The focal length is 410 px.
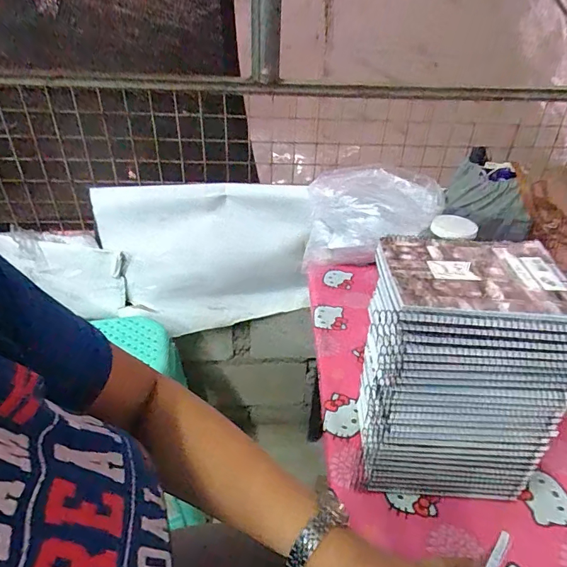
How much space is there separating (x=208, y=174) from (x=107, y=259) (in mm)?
341

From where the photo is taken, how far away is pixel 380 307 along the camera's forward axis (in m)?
0.402

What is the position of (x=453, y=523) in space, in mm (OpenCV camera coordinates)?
(217, 306, 525)

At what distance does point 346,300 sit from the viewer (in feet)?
3.043

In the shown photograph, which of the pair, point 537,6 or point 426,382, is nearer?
point 426,382

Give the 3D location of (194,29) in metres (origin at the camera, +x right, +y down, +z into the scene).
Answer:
(-0.205, -0.588, 0.950)

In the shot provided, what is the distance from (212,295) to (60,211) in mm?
434

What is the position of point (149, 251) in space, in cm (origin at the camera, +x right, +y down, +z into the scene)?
(-34.8, -8.3, 106.8)

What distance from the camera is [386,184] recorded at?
0.976 m

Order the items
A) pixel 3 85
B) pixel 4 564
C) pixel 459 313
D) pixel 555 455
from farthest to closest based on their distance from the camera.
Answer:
pixel 3 85, pixel 555 455, pixel 459 313, pixel 4 564

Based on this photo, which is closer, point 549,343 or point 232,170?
point 549,343

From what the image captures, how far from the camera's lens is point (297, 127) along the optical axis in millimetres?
986

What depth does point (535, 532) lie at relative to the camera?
1.705 ft

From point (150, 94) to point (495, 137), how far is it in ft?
2.739

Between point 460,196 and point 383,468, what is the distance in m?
0.688

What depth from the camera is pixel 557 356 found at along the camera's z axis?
41.3cm

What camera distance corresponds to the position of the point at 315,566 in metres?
0.317

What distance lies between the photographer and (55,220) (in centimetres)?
103.7

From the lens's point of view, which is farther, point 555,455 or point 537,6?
point 537,6

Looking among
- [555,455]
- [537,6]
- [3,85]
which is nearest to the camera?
[555,455]

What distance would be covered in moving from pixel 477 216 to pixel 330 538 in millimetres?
817

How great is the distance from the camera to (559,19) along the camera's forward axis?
1109mm

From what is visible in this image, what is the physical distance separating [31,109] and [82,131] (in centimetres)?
10.9
